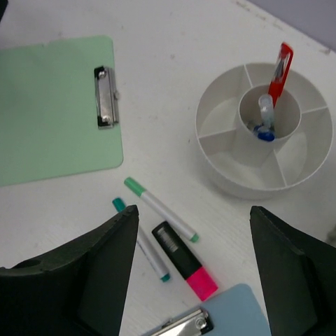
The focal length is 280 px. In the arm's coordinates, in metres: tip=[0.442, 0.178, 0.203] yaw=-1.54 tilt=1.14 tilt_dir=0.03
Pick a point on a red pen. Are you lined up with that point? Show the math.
Red pen: pixel (279, 70)
Where the gripper would land if it went straight down: (195, 236)
Error right in the image ≈ 0.079 m
Error up in the image ≈ 0.140 m
Image right, in the arm's axes = (cos(yaw), sin(yaw)) = (cos(-1.54), sin(-1.54)) = (0.031, -1.000)
Image up, in the arm's axes = (-sin(yaw), cos(yaw)) = (1.000, 0.031)
Move = error right × image right + error up × image up = 0.079 × (0.031, -1.000) + 0.140 × (1.000, 0.031) = (0.142, -0.075) m
Target = tip + move = (0.442, 0.178) + (0.142, -0.075) = (0.584, 0.103) m
Distance to move = √(0.142² + (-0.075)²) = 0.161 m
Lined up (within 0.02 m)? 0.161 ≥ 0.02, so no
